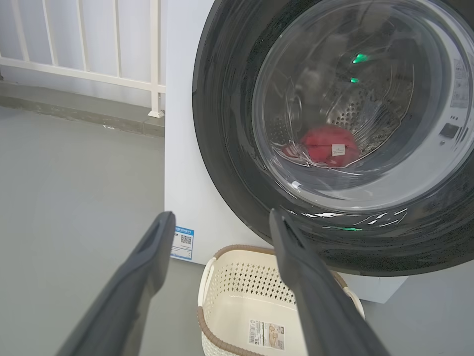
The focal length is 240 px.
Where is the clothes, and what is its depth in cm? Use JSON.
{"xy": [325, 145], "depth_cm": 48.9}
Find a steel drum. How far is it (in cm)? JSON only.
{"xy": [359, 104], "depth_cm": 42.5}
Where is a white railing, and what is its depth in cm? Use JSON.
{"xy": [156, 53], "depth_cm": 99.6}
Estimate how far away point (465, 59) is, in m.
0.321
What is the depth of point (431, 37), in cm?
31.6
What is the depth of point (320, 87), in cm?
41.8
